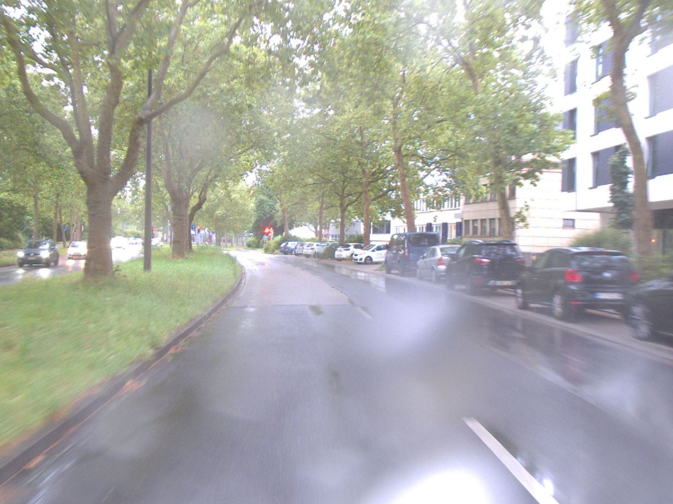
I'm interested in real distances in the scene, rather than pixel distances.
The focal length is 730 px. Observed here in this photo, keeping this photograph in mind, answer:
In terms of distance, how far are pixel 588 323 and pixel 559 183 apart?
45602 mm

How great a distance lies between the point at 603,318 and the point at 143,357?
998 centimetres

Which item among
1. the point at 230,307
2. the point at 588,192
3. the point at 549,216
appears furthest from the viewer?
the point at 549,216

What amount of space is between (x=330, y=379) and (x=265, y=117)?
44.2 metres

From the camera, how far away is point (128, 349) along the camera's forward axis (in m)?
9.05

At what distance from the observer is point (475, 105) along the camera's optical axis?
1104 inches

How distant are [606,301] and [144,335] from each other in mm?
9060

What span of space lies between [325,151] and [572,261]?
4941 centimetres

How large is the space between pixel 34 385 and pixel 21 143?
42325 millimetres

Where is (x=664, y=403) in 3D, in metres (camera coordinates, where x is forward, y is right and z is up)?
(7.16, 3.23, -1.42)

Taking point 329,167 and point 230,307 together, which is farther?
point 329,167

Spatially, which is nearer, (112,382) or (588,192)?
(112,382)

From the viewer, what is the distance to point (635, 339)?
38.8ft

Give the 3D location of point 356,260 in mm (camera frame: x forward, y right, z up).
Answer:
(52847, 1415, -608)

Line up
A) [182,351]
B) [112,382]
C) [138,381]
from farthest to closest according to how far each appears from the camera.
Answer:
[182,351] → [138,381] → [112,382]

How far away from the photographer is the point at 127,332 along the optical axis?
10.1 m

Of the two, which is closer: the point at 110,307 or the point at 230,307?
the point at 110,307

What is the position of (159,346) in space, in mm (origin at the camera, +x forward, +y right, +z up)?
(10240, -2497, -1266)

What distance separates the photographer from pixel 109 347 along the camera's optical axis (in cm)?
897

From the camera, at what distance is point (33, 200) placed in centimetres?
6764

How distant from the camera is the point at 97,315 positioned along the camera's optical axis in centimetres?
1326

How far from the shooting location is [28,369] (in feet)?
24.6

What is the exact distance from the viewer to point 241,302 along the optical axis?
1956 centimetres
